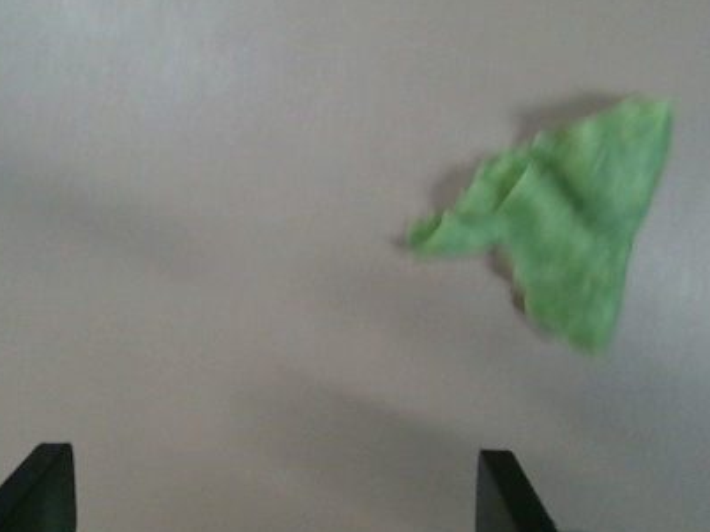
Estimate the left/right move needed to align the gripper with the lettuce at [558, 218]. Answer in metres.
0.115 metres to the right or so.
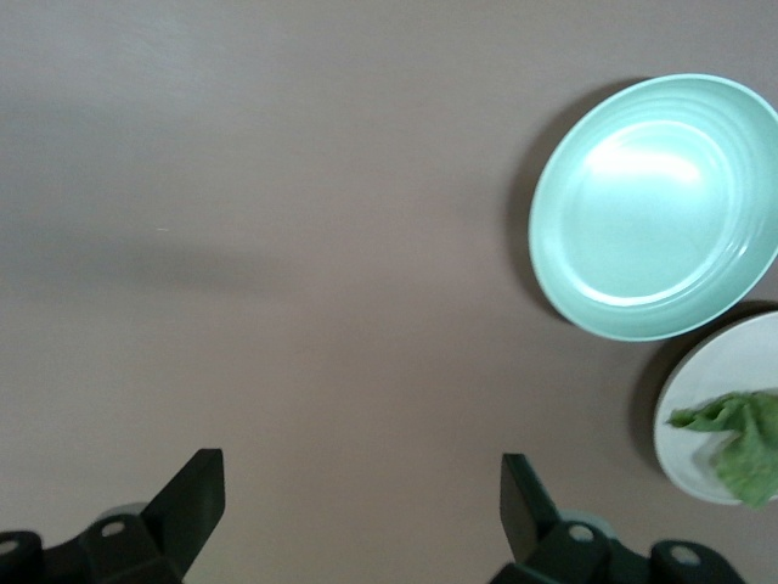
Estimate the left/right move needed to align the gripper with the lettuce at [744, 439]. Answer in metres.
0.324 metres to the right or so.
